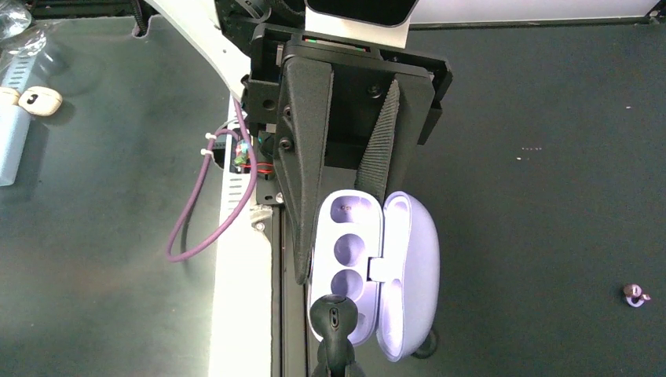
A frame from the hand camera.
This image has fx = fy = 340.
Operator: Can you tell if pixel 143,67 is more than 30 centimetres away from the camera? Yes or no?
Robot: yes
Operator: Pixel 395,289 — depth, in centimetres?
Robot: The camera is separated from pixel 395,289 by 13.0 centimetres.
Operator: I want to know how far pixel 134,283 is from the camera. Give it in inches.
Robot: Seen from the camera, pixel 134,283 lies at a depth of 16.6 inches.
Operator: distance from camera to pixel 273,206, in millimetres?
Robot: Pixel 273,206 has a depth from the camera of 467 millimetres.
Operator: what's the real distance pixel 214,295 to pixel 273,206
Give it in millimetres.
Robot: Pixel 214,295 and pixel 273,206 sit about 135 millimetres from each other.
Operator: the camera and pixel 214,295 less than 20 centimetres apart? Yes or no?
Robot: no
